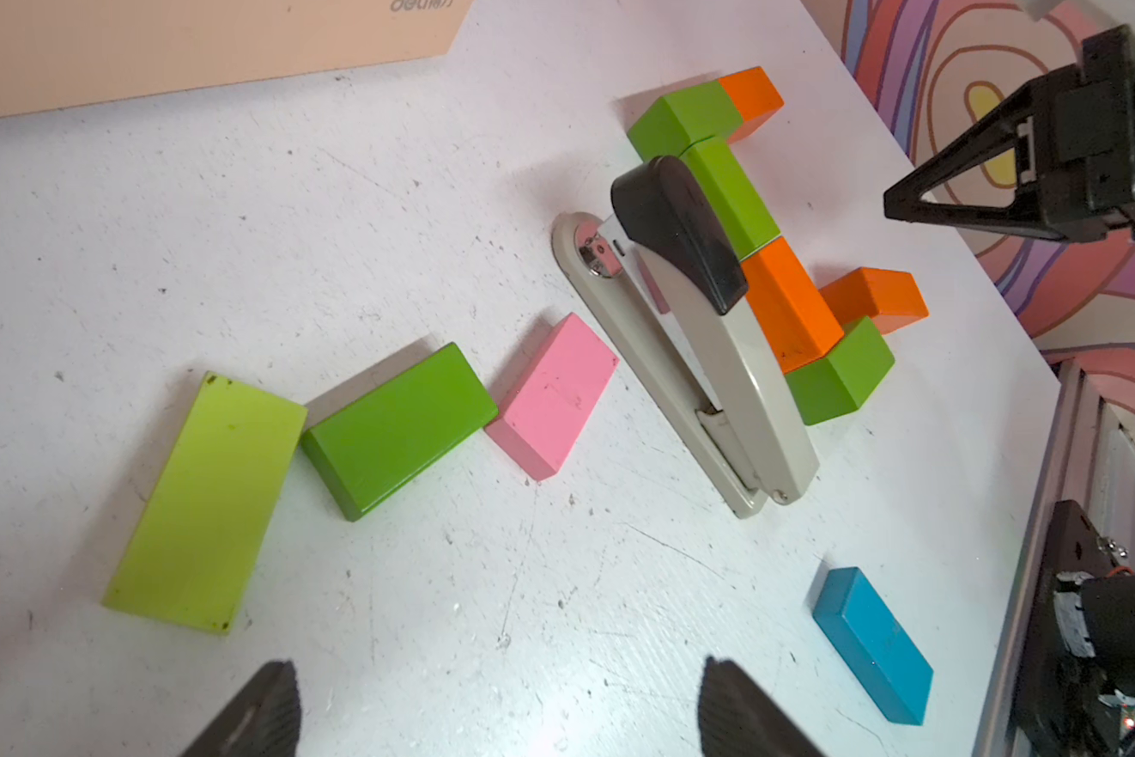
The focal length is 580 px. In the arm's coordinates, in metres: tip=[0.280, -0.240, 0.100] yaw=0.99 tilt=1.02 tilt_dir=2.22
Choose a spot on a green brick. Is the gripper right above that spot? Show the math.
Green brick: pixel (409, 422)
Going straight down, the gripper lands at: (352, 687)
Offset right in the image ≈ 0.006 m
Offset up in the image ≈ 0.070 m
Image right, in the arm's axes = (cos(yaw), sin(yaw)) = (cos(0.99), sin(0.99)) = (0.549, 0.836)
Image up, in the arm's axes = (-sin(yaw), cos(yaw)) = (-0.836, 0.549)
Move = offset right × image right + offset up × image up = 0.006 × (0.549, 0.836) + 0.070 × (-0.836, 0.549) = (-0.055, 0.043) m
Target = tip + move = (0.280, -0.240) + (-0.055, 0.043) = (0.225, -0.197) m
Length of the move = √((-0.055)² + 0.043²) = 0.070 m
Lined up (within 0.02 m)? 0.070 ≥ 0.02, so no
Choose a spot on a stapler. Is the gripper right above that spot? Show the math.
Stapler: pixel (649, 264)
Going straight down, the gripper lands at: (352, 687)
Offset right in the image ≈ 0.094 m
Offset up in the image ≈ 0.141 m
Image right, in the arm's axes = (cos(yaw), sin(yaw)) = (cos(0.99), sin(0.99)) = (0.549, 0.836)
Image up, in the arm's axes = (-sin(yaw), cos(yaw)) = (-0.836, 0.549)
Move = offset right × image right + offset up × image up = 0.094 × (0.549, 0.836) + 0.141 × (-0.836, 0.549) = (-0.066, 0.156) m
Target = tip + move = (0.280, -0.240) + (-0.066, 0.156) = (0.214, -0.084) m
Length of the move = √((-0.066)² + 0.156²) = 0.169 m
Lined up (within 0.02 m)? 0.169 ≥ 0.02, so no
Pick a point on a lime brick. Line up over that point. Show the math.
Lime brick: pixel (694, 113)
Going straight down, the gripper lands at: (352, 687)
Offset right in the image ≈ 0.147 m
Offset up in the image ≈ 0.252 m
Image right, in the arm's axes = (cos(yaw), sin(yaw)) = (cos(0.99), sin(0.99)) = (0.549, 0.836)
Image up, in the arm's axes = (-sin(yaw), cos(yaw)) = (-0.836, 0.549)
Move = offset right × image right + offset up × image up = 0.147 × (0.549, 0.836) + 0.252 × (-0.836, 0.549) = (-0.130, 0.261) m
Target = tip + move = (0.280, -0.240) + (-0.130, 0.261) = (0.150, 0.021) m
Length of the move = √((-0.130)² + 0.261²) = 0.292 m
Lined up already (within 0.02 m)? 0.292 ≥ 0.02, so no
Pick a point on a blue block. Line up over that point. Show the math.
Blue block: pixel (866, 637)
Going straight down, the gripper lands at: (352, 687)
Offset right in the image ≈ 0.218 m
Offset up in the image ≈ 0.015 m
Image right, in the arm's axes = (cos(yaw), sin(yaw)) = (cos(0.99), sin(0.99)) = (0.549, 0.836)
Image up, in the arm's axes = (-sin(yaw), cos(yaw)) = (-0.836, 0.549)
Move = offset right × image right + offset up × image up = 0.218 × (0.549, 0.836) + 0.015 × (-0.836, 0.549) = (0.107, 0.190) m
Target = tip + move = (0.280, -0.240) + (0.107, 0.190) = (0.387, -0.050) m
Length of the move = √(0.107² + 0.190²) = 0.218 m
Lined up already (within 0.02 m)? 0.218 ≥ 0.02, so no
